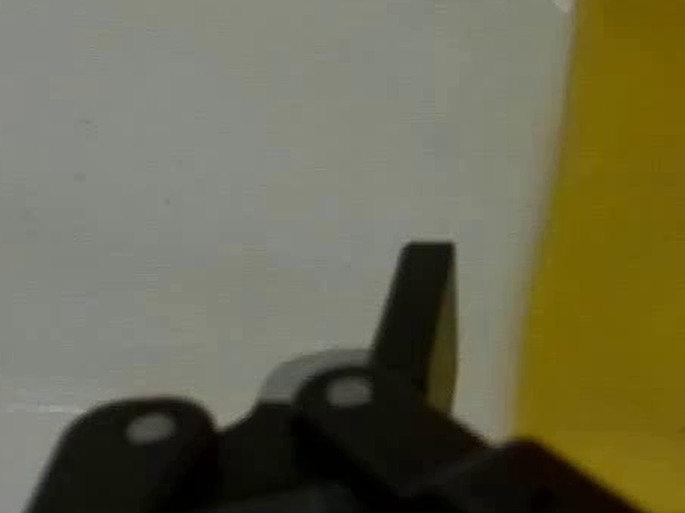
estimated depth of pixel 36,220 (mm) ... 242
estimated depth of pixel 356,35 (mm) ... 212
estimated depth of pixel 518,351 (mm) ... 252
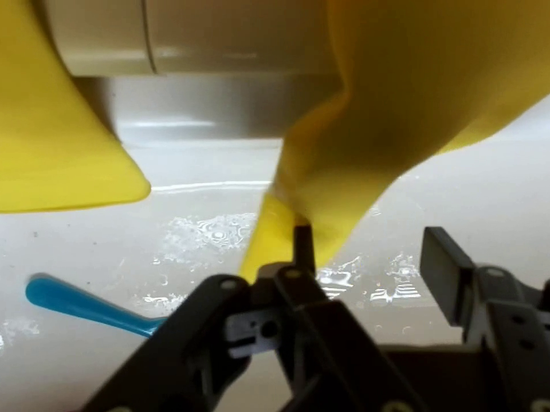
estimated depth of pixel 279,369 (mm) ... 372
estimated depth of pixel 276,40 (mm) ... 116
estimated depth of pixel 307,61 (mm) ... 120
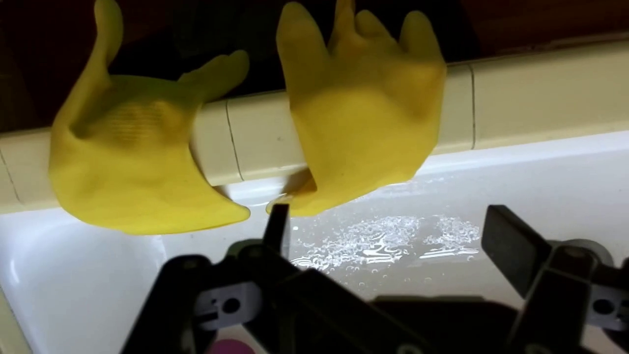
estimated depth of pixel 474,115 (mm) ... 225
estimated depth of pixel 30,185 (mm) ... 245
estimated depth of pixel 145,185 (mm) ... 242
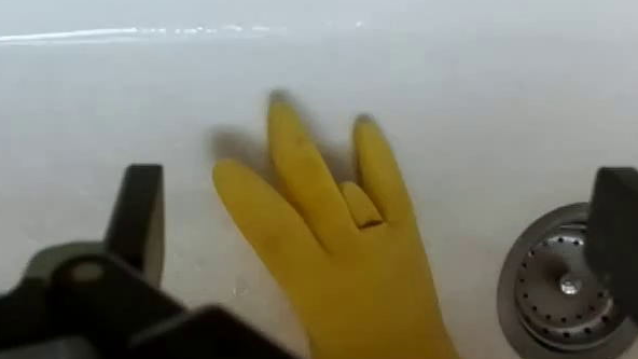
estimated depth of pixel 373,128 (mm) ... 462
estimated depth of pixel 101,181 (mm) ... 427
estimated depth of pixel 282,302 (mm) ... 475
